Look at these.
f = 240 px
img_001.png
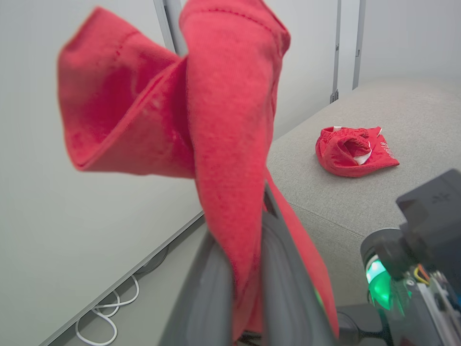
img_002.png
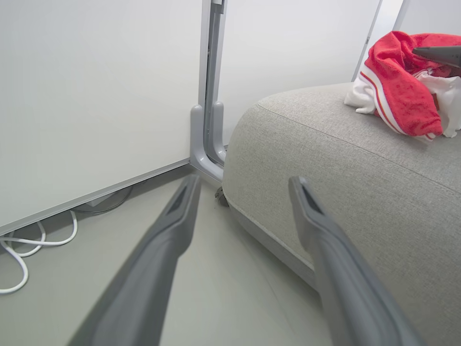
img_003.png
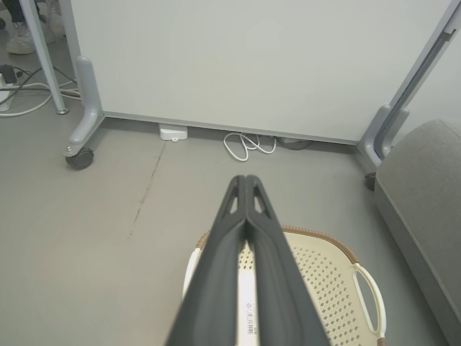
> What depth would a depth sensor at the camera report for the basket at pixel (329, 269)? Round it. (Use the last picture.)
0.44m
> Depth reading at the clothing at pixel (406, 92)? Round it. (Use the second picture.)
0.27m
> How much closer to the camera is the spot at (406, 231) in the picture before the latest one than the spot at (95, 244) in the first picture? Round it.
0.39m
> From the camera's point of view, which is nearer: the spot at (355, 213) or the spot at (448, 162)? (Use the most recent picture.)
the spot at (448, 162)
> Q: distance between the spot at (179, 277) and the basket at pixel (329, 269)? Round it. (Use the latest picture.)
0.31m
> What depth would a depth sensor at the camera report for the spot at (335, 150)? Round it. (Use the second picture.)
0.32m
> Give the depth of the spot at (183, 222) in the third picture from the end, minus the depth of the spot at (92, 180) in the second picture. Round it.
0.31m
